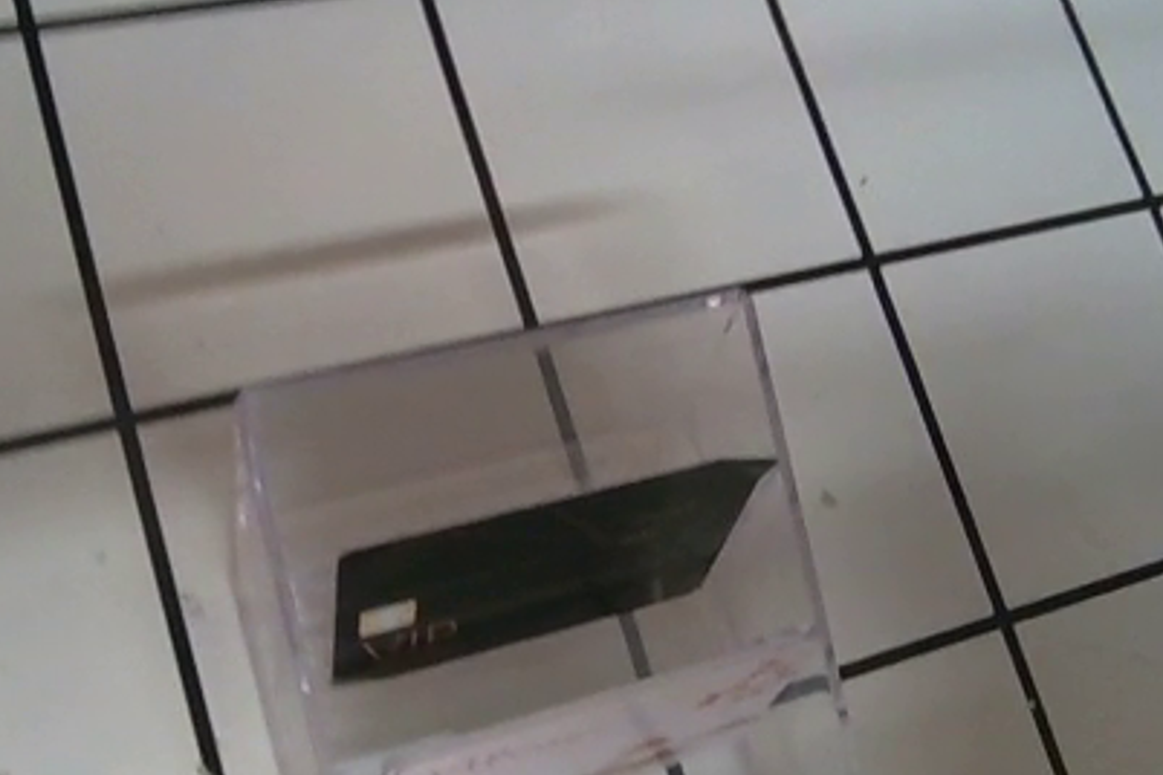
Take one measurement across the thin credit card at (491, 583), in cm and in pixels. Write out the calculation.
Physical size ≈ 8.2 cm
Endpoints: (337, 622), (733, 523)
Size in pixels = √((733 - 337)² + (622 - 523)²) = 408 px
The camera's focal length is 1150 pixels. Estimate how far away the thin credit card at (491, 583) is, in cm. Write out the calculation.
Distance = focal length · physical size / size in pixels = 1150 · 8.2 / 408 = 23.1 cm
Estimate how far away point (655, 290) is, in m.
0.291
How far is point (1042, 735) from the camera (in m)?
0.286
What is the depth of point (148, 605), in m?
0.247
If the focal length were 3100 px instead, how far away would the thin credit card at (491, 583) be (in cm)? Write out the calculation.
Distance = focal length · physical size / size in pixels = 3100 · 8.2 / 408 = 62.3 cm
